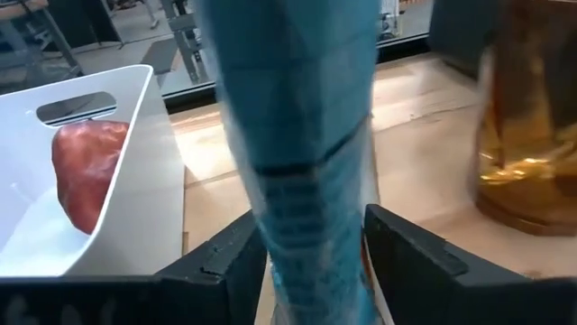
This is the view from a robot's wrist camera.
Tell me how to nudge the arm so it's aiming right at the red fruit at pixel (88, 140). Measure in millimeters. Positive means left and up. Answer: (133, 10)
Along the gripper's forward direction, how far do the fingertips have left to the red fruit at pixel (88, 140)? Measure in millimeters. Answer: 73
